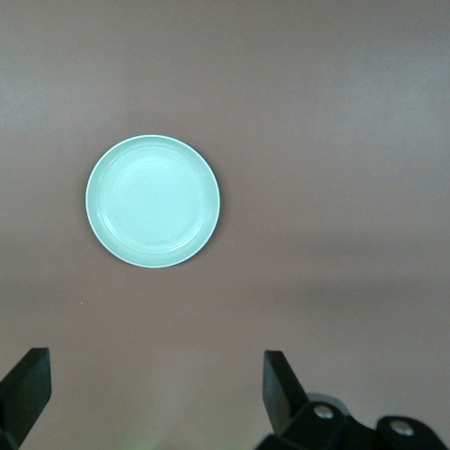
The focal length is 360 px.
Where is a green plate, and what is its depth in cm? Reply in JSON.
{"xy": [153, 200], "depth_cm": 55.6}
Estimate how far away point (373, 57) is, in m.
0.512
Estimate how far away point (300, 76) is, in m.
0.520
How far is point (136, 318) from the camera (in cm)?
60.1
